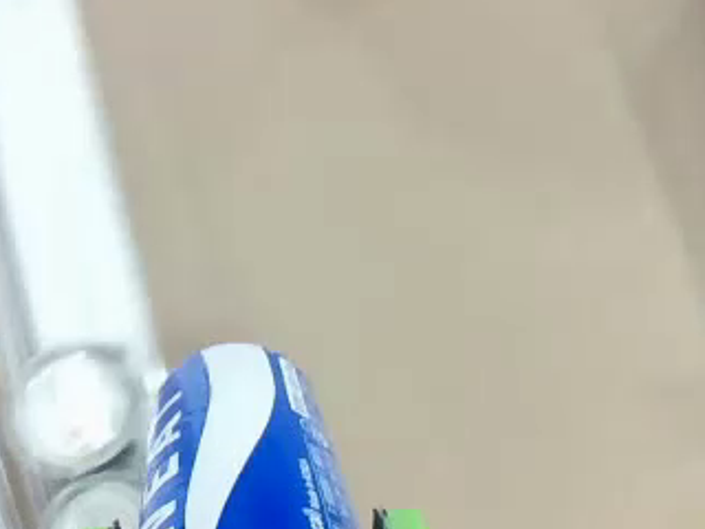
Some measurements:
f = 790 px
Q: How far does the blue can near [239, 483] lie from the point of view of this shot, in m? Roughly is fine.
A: I'd estimate 0.14 m.
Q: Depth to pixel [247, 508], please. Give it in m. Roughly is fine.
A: Close to 0.13 m.
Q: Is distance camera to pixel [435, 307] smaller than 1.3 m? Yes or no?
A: Yes.
